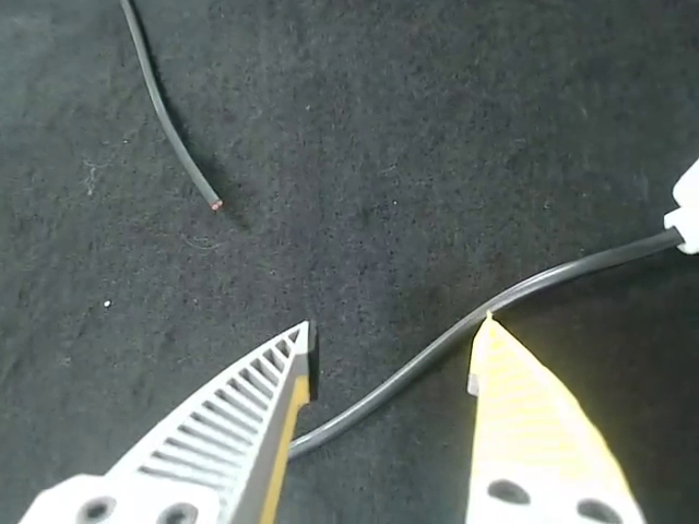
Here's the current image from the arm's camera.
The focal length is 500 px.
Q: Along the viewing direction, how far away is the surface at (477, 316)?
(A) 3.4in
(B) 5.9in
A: B
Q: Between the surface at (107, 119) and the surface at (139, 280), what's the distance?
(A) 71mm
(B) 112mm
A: A
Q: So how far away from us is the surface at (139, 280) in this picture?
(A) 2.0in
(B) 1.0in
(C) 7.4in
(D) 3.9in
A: C
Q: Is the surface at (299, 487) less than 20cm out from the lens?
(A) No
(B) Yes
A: B
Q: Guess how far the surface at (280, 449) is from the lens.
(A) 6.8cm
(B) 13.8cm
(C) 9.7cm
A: C
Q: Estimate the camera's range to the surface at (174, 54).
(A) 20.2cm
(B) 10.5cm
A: A
